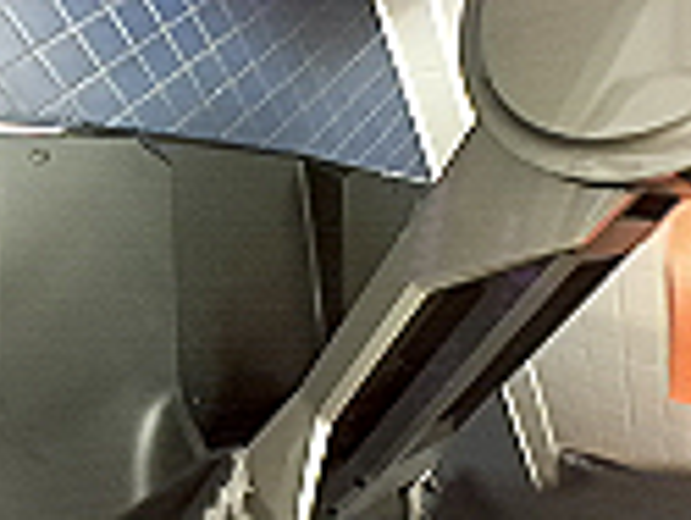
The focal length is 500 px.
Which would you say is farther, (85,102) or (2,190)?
(85,102)

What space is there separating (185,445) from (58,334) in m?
0.12

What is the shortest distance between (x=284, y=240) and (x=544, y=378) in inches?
48.13

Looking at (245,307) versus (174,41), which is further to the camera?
(174,41)

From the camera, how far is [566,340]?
1.30 metres

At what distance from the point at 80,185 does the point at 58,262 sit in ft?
0.17

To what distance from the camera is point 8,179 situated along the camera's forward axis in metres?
0.28

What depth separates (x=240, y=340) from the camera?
0.46 m

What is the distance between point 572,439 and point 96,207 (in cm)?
167.3

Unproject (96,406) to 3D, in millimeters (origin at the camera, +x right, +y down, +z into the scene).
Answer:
(-168, 99, 320)

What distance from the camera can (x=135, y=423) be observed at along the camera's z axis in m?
0.34

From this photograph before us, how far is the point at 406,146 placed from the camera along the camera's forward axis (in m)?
1.04

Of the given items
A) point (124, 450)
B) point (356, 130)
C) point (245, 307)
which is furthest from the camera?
point (356, 130)

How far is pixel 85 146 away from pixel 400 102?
2.549ft

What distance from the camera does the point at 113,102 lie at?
0.57 m

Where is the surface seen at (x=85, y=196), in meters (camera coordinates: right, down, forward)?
(-0.170, -0.042, 0.313)

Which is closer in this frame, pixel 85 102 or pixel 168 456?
pixel 168 456

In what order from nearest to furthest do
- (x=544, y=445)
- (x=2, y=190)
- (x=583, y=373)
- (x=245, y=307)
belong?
(x=2, y=190)
(x=245, y=307)
(x=583, y=373)
(x=544, y=445)

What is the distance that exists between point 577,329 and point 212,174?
42.68 inches

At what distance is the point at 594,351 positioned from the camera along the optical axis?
127.5cm

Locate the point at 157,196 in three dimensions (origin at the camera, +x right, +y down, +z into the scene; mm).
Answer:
(-136, -46, 351)

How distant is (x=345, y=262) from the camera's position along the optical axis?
0.52 meters

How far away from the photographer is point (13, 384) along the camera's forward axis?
0.926 feet
